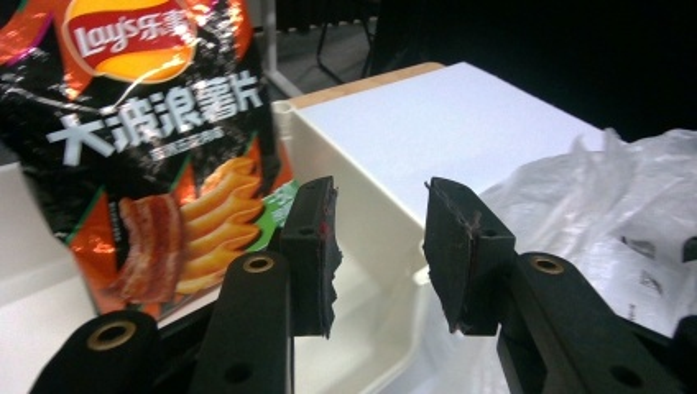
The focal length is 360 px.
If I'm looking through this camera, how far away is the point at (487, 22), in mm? 1284 mm
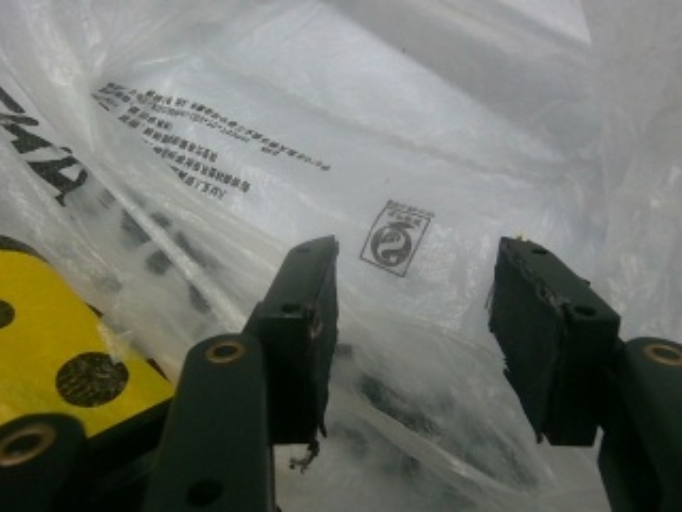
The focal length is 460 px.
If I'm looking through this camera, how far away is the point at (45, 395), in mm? 91 mm
